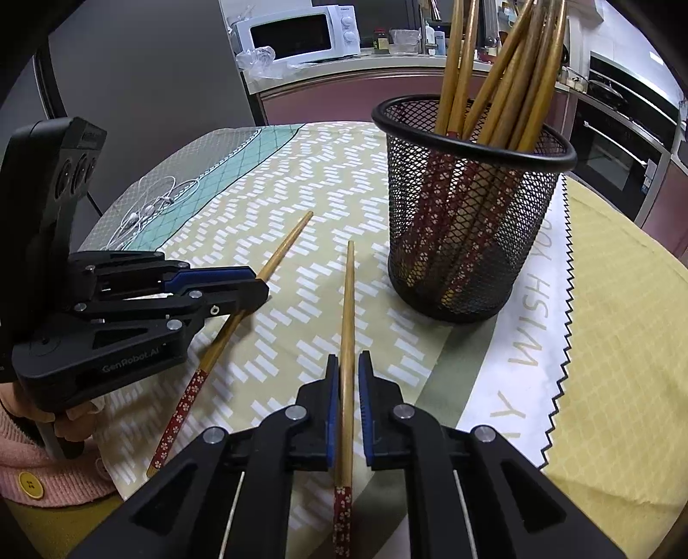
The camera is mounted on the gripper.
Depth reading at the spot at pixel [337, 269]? 17.1 cm
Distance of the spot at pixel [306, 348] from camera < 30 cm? yep
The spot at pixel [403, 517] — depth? 8.4 cm
